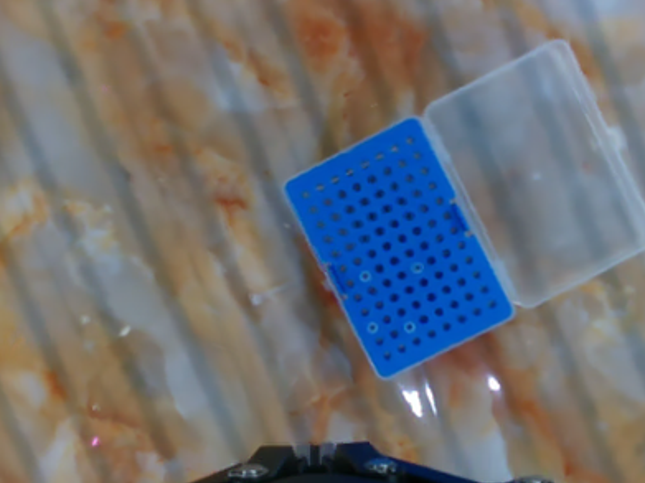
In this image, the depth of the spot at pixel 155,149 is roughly 44.1 cm.
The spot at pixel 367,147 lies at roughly 40.2 cm from the camera.
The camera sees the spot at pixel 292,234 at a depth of 44.0 cm.
